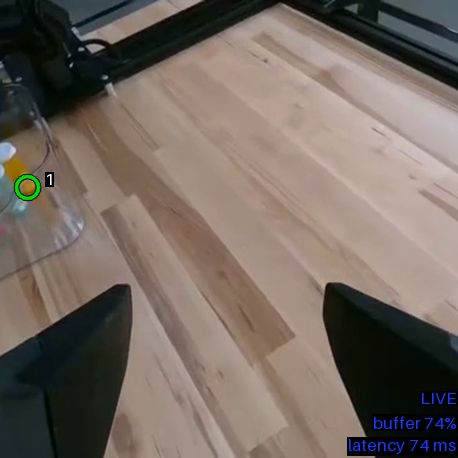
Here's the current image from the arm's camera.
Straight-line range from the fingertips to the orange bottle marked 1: 17.2 in.
